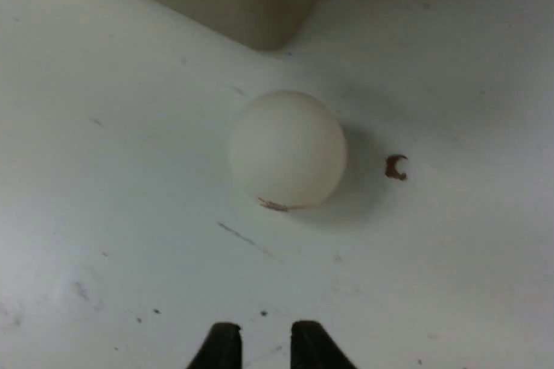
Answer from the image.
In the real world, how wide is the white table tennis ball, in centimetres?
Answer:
3.8 cm
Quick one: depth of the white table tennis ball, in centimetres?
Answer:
17.0 cm
